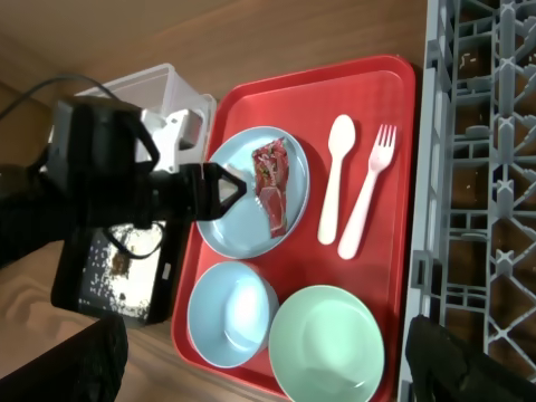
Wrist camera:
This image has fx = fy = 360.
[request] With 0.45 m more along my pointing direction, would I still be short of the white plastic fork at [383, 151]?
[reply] No.
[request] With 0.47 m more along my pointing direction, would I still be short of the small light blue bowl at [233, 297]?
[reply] No.
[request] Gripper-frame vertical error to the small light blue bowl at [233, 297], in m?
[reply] Down by 0.238 m.
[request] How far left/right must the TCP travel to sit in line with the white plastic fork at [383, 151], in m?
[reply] Right by 0.130 m.
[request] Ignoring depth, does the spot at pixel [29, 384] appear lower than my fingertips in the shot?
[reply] Yes.
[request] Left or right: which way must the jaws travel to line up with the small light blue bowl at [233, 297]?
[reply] Left.
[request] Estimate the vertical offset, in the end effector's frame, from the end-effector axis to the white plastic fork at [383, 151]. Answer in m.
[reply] Down by 0.048 m.
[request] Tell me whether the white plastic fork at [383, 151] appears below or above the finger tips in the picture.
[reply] Above.
